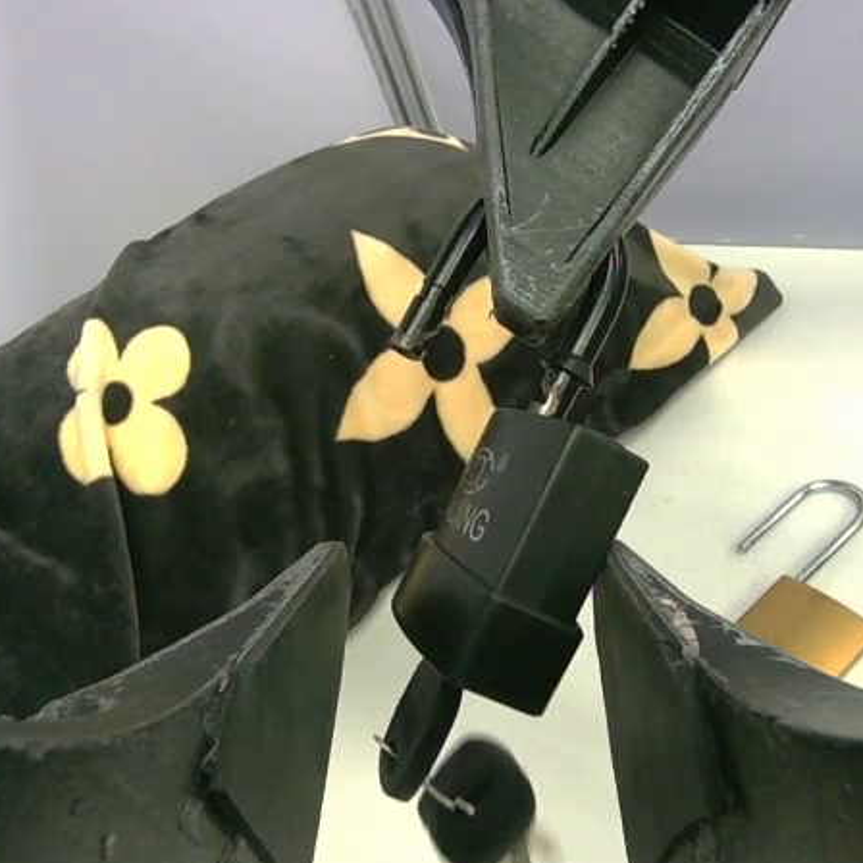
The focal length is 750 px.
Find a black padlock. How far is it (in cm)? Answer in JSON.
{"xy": [492, 594], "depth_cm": 13.3}
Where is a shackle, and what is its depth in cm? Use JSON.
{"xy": [856, 494], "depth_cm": 44.7}
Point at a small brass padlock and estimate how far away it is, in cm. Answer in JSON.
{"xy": [804, 623], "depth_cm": 38.8}
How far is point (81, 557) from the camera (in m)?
0.367
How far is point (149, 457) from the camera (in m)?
0.390
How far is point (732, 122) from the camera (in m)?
0.674
